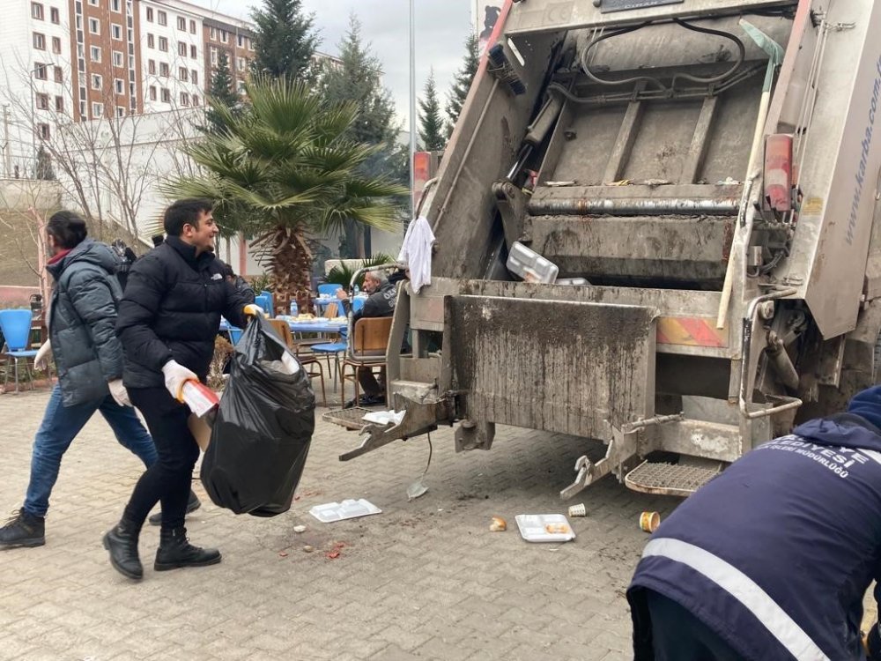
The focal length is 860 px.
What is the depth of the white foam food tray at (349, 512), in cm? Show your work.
Edges: (312, 516), (374, 504)
Physical size: about 34.6 cm
Apparent size = sqrt((374 - 312)^2 + (516 - 504)^2) = 63 px
Depth = focal length * physical size / apparent size = 860 * 34.6 / 63 = 472.3 cm
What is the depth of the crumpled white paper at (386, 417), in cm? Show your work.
Edges: (362, 419), (403, 417)
Physical size: about 23.5 cm
Apparent size = sqrt((403 - 362)^2 + (419 - 417)^2) = 41 px
Depth = focal length * physical size / apparent size = 860 * 23.5 / 41 = 492.9 cm
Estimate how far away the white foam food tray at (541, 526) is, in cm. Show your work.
Edges: (517, 529), (571, 528)
Physical size: about 27.2 cm
Apparent size = sqrt((571 - 517)^2 + (529 - 528)^2) = 54 px
Depth = focal length * physical size / apparent size = 860 * 27.2 / 54 = 433.2 cm
